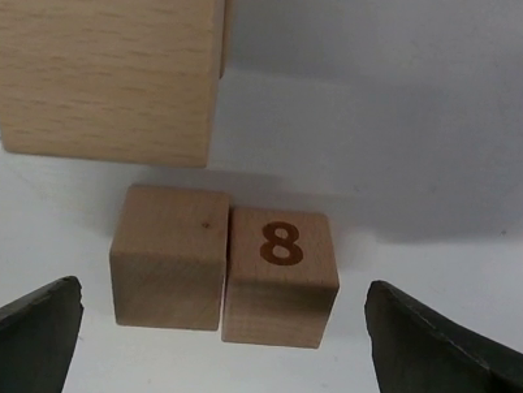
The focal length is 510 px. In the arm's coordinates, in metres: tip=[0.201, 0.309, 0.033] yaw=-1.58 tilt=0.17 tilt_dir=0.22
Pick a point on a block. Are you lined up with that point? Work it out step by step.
Block: pixel (284, 283)
Where the gripper would land: (222, 292)
Offset right in the picture ≈ 0.017 m
Offset up in the picture ≈ 0.012 m
Picture right, in the arm's axes = (cos(yaw), sin(yaw)) = (cos(-1.58), sin(-1.58)) = (-0.009, -1.000)
Picture up, in the arm's axes = (-sin(yaw), cos(yaw)) = (1.000, -0.009)
Move = offset right × picture right + offset up × picture up = 0.017 × (-0.009, -1.000) + 0.012 × (1.000, -0.009) = (0.012, -0.017) m
New position = tip + move = (0.201, 0.309) + (0.012, -0.017) = (0.213, 0.292) m
Distance to move = √(0.012² + (-0.017)²) = 0.021 m
Lined up (within 0.02 m)? 0.021 ≥ 0.02, so no
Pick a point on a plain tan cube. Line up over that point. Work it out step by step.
Plain tan cube: pixel (98, 24)
Where the gripper would land: (222, 292)
Offset right in the picture ≈ -0.010 m
Offset up in the picture ≈ 0.090 m
Picture right, in the arm's axes = (cos(yaw), sin(yaw)) = (cos(-1.58), sin(-1.58)) = (-0.009, -1.000)
Picture up, in the arm's axes = (-sin(yaw), cos(yaw)) = (1.000, -0.009)
Move = offset right × picture right + offset up × picture up = -0.010 × (-0.009, -1.000) + 0.090 × (1.000, -0.009) = (0.090, 0.009) m
New position = tip + move = (0.201, 0.309) + (0.090, 0.009) = (0.291, 0.318) m
Distance to move = √(0.090² + 0.009²) = 0.090 m
Lined up to begin with (within 0.02 m)? 0.090 ≥ 0.02, so no
